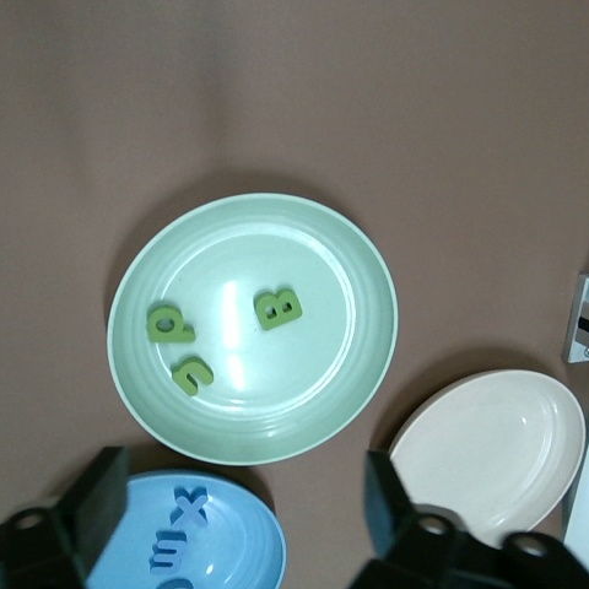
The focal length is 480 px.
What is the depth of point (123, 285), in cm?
28.4
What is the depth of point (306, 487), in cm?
40.1
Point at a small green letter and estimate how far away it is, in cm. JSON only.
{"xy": [276, 309], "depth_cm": 32.6}
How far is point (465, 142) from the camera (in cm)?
33.4
